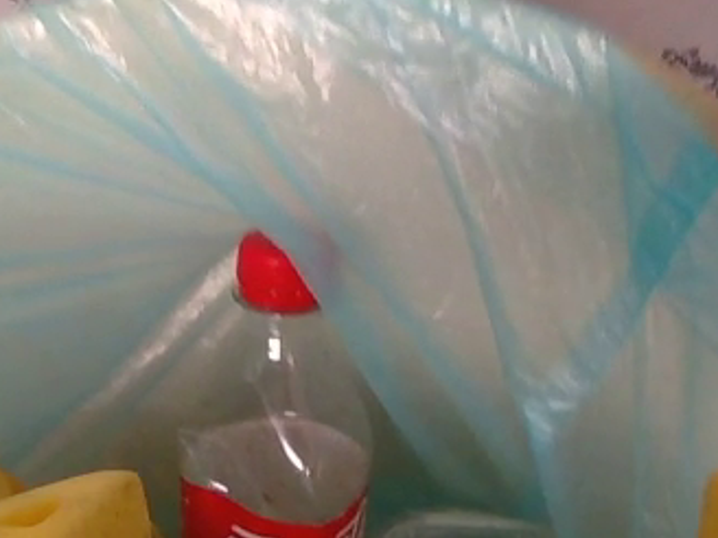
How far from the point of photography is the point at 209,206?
0.240m

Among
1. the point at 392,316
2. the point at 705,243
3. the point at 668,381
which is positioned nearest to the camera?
the point at 705,243

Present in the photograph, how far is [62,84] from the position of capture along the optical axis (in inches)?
8.14

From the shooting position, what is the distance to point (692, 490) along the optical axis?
0.204 metres

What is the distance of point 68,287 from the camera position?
23.7 cm

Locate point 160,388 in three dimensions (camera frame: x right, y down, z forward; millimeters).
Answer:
(-61, 36, 274)

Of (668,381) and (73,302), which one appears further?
(73,302)

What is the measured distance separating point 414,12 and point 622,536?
14.9 centimetres

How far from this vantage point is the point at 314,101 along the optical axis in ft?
0.715

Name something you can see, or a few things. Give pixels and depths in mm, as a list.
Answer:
- liner (594, 313): 219 mm
- red-labelled bottle (270, 486): 275 mm

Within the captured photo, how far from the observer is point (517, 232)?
0.734 ft

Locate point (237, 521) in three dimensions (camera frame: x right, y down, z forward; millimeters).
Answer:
(-36, 76, 272)

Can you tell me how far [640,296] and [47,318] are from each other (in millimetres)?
154

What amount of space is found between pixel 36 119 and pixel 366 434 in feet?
0.471

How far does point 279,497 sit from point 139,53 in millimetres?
142

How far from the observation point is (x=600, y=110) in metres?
0.189

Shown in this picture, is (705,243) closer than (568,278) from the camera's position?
Yes

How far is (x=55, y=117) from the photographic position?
0.691 feet
